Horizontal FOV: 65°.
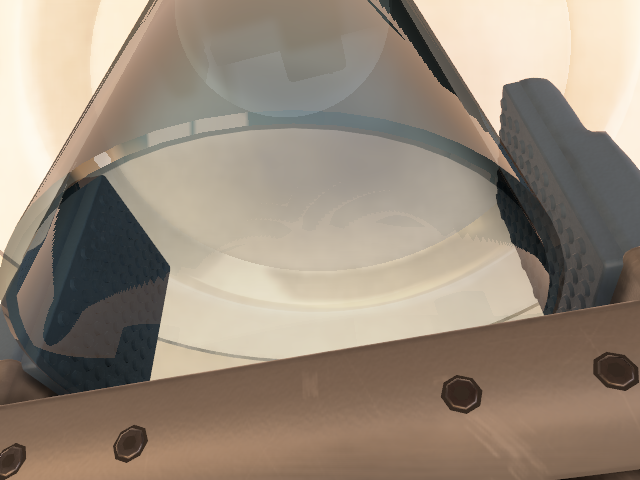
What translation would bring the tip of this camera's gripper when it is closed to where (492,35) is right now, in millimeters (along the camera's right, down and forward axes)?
(55, -49, 23)

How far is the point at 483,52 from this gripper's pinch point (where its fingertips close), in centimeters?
7.5

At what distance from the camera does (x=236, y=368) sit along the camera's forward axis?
0.070 m

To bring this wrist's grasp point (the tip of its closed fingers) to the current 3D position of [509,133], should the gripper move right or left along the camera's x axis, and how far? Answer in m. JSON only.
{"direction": "right", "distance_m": 0.044}

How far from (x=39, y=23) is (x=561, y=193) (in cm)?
13.5

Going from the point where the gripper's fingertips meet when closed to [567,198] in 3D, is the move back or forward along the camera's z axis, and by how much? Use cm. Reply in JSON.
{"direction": "back", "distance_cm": 4.5}

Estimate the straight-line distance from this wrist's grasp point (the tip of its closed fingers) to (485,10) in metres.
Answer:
0.077

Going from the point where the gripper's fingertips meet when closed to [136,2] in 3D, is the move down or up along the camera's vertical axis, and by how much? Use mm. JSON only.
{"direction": "up", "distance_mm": 53}

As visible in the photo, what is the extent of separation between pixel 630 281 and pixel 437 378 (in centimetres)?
3.5

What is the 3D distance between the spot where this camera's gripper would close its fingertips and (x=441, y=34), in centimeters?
6.7

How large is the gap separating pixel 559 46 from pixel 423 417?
0.142 meters

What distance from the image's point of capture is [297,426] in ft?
0.206

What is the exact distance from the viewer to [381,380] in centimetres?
6.4

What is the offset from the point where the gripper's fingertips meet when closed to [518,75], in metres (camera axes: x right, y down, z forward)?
(0.067, -0.041, 0.034)

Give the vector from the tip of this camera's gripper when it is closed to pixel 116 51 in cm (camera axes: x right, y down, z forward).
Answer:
(-5.9, -4.3, 2.0)

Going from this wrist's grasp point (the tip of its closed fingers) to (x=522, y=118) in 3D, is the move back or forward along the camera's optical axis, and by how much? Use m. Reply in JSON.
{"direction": "back", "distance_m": 0.029}

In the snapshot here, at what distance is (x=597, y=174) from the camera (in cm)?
8.6

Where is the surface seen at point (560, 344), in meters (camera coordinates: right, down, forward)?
(0.030, 0.013, 0.062)

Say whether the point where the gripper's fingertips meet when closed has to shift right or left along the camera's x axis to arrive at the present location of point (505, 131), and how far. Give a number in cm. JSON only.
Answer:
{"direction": "right", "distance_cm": 4.5}

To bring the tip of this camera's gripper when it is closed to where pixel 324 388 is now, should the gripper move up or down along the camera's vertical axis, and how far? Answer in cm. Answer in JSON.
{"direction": "down", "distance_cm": 3.3}
